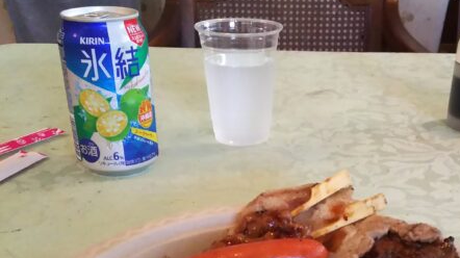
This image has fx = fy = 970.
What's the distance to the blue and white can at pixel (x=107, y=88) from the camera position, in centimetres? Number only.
66.2
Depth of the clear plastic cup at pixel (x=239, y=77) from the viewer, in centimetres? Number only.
75.2
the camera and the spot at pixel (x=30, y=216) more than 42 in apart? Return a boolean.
false
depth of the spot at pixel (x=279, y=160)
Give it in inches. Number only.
29.6
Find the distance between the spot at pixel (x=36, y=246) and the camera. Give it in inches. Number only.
25.2
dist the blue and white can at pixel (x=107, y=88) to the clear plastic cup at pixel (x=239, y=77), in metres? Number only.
0.126
